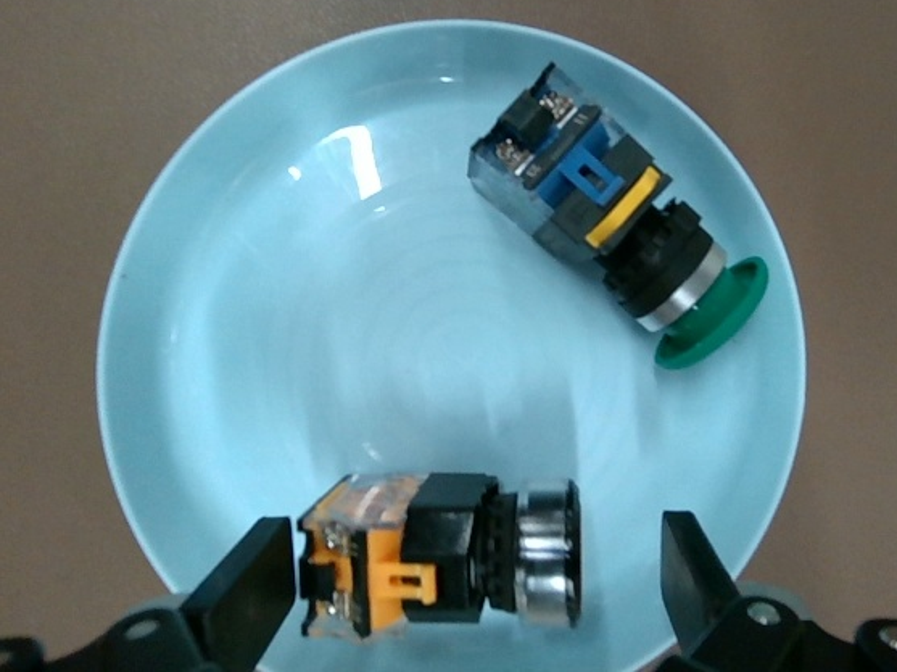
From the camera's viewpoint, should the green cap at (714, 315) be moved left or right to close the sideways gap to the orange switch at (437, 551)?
left
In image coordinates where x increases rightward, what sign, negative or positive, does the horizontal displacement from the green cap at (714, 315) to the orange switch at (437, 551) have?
negative
